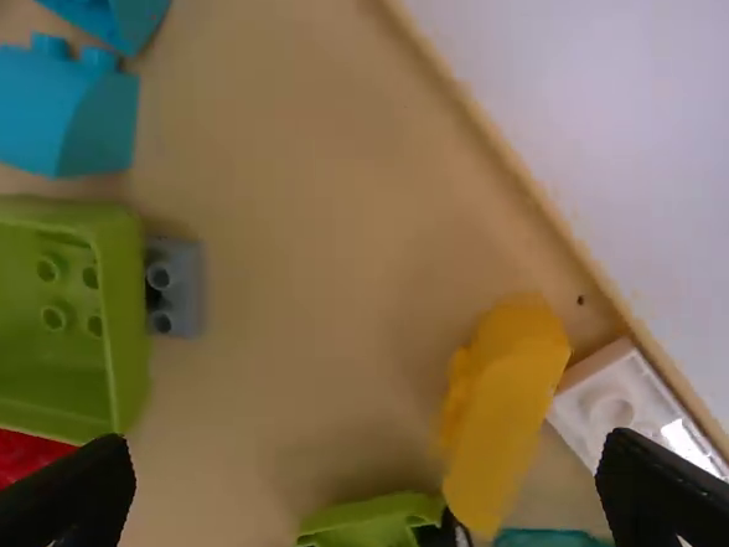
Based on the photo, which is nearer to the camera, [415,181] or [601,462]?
[601,462]

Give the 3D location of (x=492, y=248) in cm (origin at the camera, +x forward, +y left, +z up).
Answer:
(14.5, -3.8, 0.7)

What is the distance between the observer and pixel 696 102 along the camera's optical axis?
125 millimetres

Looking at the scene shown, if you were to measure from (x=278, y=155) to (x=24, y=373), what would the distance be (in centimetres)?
10.7

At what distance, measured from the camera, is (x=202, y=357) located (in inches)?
7.05

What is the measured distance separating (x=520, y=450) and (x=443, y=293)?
5.1 cm

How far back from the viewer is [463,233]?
14.5 centimetres

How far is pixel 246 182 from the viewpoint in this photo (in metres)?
0.154

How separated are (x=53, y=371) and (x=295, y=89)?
118 millimetres

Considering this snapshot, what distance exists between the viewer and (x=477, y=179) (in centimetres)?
14.0

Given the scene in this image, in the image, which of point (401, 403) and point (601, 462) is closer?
point (601, 462)

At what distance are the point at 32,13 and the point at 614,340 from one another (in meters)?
0.204

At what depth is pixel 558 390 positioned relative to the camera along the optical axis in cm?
14.5

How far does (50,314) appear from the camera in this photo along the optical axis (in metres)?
0.154

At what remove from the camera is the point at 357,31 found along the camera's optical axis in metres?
0.133

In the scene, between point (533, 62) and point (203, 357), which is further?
point (203, 357)

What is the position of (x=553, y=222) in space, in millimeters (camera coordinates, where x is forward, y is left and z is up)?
(139, -54, 15)
